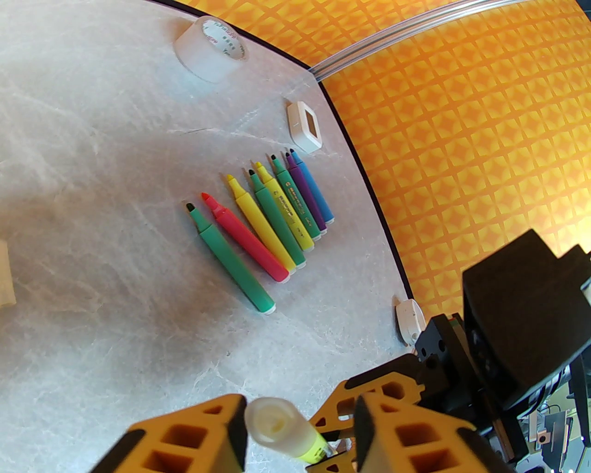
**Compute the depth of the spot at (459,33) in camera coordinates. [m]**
0.544

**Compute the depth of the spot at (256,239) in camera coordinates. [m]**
0.318

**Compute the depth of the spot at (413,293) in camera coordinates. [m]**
0.784

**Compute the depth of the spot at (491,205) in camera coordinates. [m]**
0.634

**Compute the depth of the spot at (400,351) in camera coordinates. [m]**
0.566

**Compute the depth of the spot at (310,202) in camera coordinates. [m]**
0.408

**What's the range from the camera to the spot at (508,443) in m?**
0.097

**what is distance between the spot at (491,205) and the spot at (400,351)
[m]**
0.417

